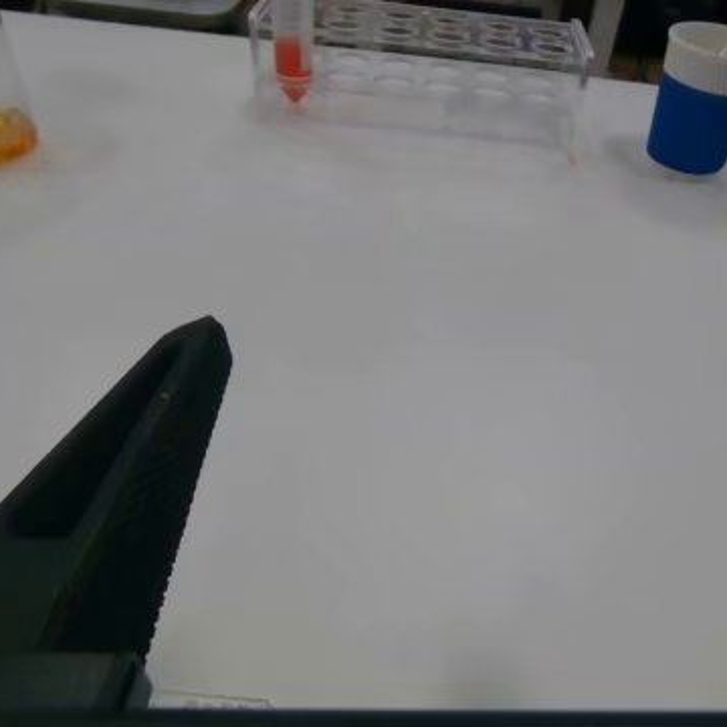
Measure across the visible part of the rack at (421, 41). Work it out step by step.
Real size ≈ 20.1 cm
Opposite edges: (316, 53), (584, 87)
Size in pixels = √((584 − 316)² + (87 − 53)²) = 270 px
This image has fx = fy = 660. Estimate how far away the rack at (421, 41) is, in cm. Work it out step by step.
Distance from the camera = focal length × real size ÷ size in pixels = 660 × 20.1 ÷ 270 = 49.1 cm
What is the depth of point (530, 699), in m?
0.22
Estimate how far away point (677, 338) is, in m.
0.36
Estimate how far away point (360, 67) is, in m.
0.48
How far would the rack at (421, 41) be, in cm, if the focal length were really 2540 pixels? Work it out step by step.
Distance from the camera = focal length × real size ÷ size in pixels = 2540 × 20.1 ÷ 270 = 189.1 cm
